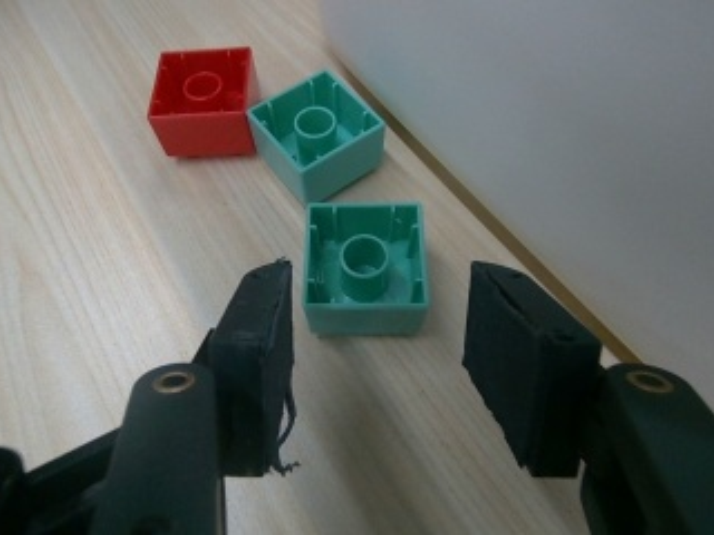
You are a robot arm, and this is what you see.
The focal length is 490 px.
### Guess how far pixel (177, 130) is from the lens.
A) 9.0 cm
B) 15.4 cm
B

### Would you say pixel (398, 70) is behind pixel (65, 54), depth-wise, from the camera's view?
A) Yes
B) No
B

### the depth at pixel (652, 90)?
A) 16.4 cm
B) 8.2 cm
B

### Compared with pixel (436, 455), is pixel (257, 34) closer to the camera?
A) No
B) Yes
A

